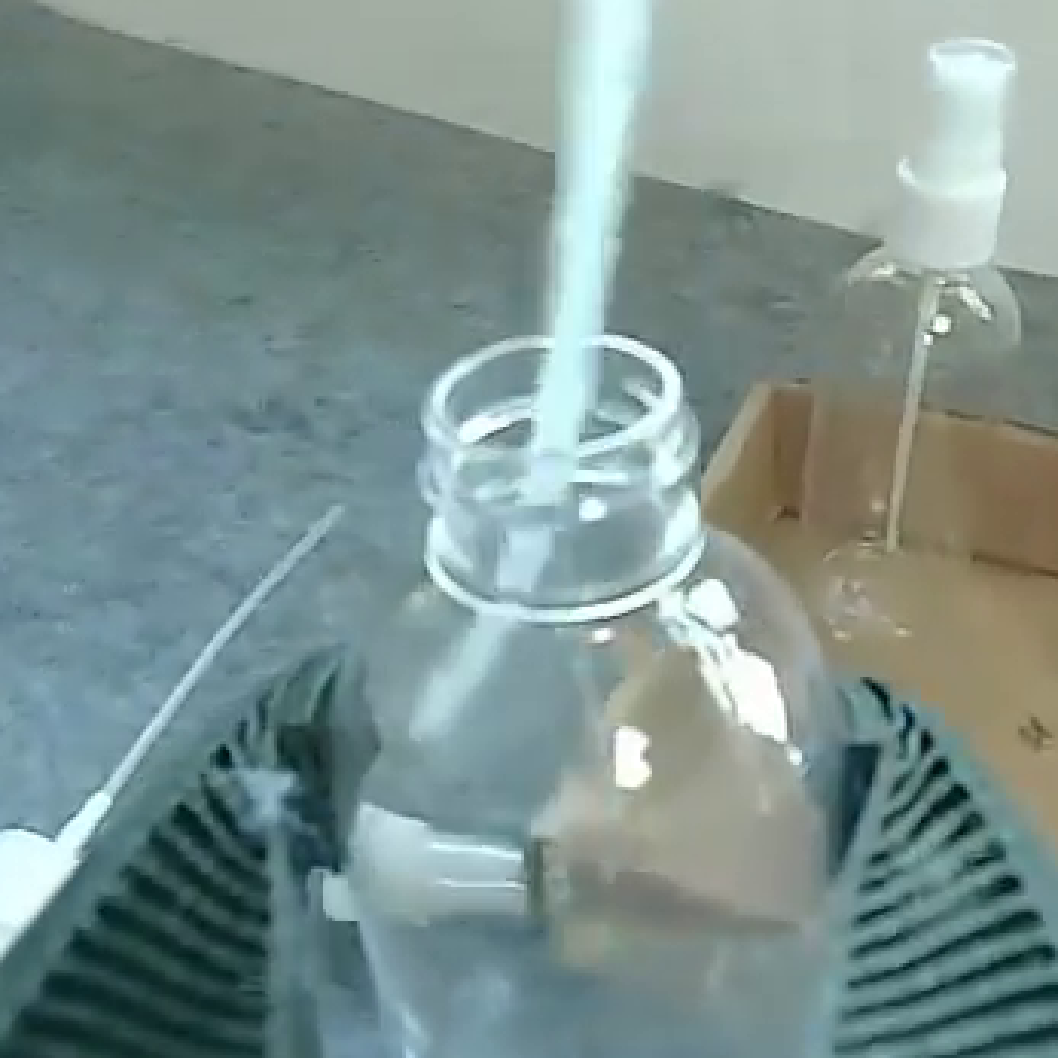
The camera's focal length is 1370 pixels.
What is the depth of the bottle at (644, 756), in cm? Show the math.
Real size ≈ 3.5 cm
Endpoints: (379, 738), (836, 769)
Size in the image = √((836 - 379)² + (769 - 738)²) = 458 px
Distance from the camera = focal length × real size / size in the image = 1370 × 3.5 / 458 = 10.5 cm
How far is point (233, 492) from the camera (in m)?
0.37
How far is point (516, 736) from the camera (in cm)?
9.9
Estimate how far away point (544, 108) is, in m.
0.55
